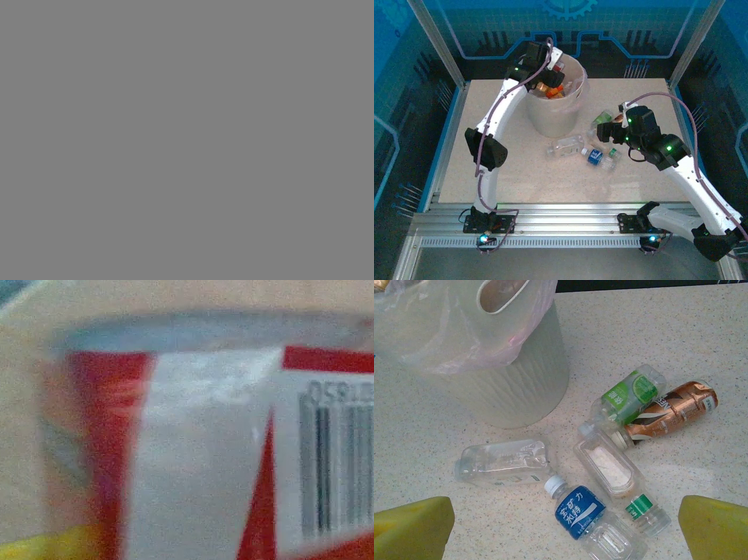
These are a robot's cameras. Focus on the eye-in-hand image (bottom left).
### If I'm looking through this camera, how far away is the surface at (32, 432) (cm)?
16.3

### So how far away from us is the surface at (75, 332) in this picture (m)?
0.147

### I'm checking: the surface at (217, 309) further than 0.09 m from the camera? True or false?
True

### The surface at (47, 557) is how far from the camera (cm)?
8.7

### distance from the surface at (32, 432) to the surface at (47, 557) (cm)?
8.5

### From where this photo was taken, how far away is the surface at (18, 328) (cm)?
13.8

